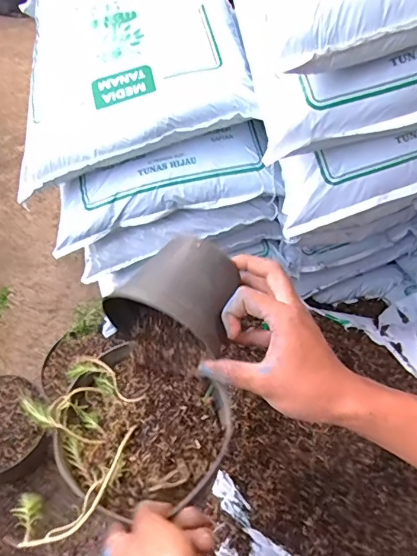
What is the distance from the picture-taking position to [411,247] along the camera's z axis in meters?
0.86

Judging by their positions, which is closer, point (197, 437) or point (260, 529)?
point (197, 437)

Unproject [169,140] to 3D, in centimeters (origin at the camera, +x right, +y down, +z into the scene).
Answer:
(-4.8, -16.9, 56.5)

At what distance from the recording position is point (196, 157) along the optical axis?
0.60 metres

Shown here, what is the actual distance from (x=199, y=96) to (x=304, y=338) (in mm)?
320

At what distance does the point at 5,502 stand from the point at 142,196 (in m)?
0.50

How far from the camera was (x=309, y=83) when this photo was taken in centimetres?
44.9

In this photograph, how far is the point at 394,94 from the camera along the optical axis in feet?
1.44

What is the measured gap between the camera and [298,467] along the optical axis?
25.24 inches

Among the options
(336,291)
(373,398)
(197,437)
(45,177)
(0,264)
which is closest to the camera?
(373,398)

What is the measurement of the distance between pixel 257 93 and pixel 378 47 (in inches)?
6.25

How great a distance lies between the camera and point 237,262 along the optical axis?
45.5cm

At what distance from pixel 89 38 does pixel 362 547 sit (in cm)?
75.5

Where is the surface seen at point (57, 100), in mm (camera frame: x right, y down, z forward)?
(-189, -222, 578)

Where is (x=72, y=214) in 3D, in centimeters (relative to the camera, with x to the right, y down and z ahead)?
(-18.1, -8.6, 62.4)

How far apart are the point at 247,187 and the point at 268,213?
7.1cm

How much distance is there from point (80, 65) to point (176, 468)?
1.605 feet

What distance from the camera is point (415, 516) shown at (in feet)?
2.09

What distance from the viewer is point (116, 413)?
0.48 meters

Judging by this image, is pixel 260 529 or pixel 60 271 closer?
pixel 260 529

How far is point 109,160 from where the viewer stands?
58.1cm

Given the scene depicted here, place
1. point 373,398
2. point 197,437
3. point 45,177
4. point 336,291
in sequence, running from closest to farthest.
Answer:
point 373,398
point 197,437
point 45,177
point 336,291

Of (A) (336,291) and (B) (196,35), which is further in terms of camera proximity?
(A) (336,291)
